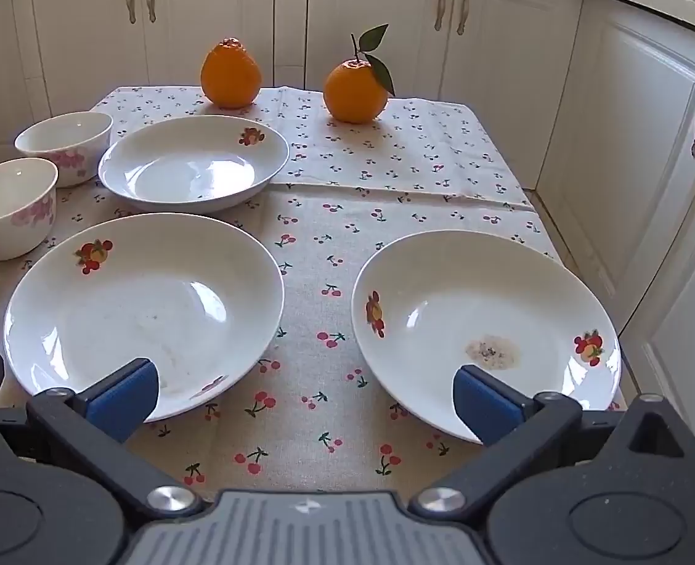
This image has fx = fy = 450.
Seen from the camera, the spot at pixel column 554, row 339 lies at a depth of 30cm.
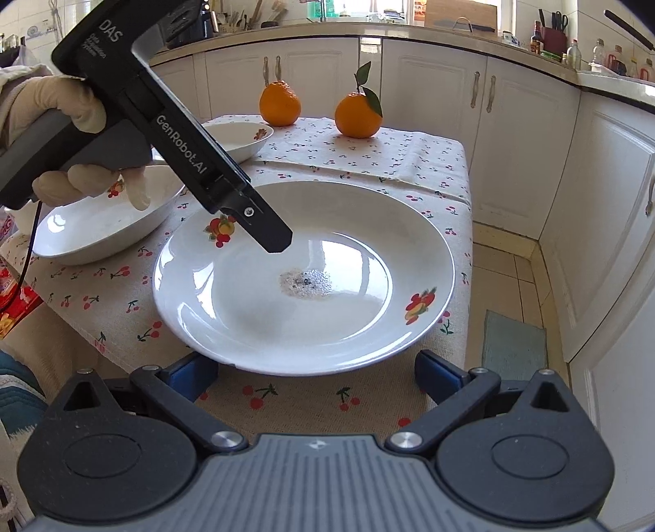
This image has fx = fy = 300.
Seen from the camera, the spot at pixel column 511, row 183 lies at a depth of 96cm.
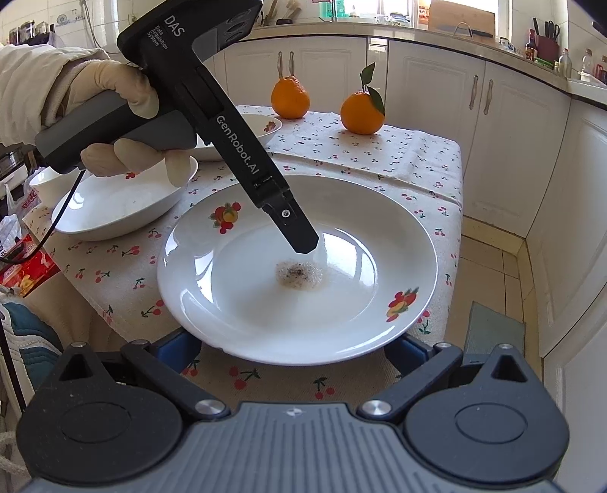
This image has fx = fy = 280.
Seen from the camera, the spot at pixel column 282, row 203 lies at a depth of 15cm.
